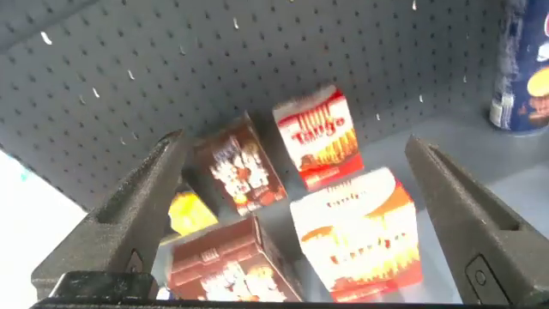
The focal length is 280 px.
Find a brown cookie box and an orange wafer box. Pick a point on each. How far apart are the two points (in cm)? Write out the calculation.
Brown cookie box: at (226, 269), depth: about 25.2 cm
Orange wafer box: at (357, 236), depth: about 23.4 cm
Offset in the image plane: about 11.8 cm
Depth offset = 25.2 - 23.4 = 1.8 cm
Distance = sqrt(offset in the image plane^2 + depth offset^2) = sqrt(11.8^2 + 1.8^2) = 11.9 cm
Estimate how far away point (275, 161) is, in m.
0.481
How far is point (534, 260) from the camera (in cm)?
6.5
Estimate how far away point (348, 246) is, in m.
0.241
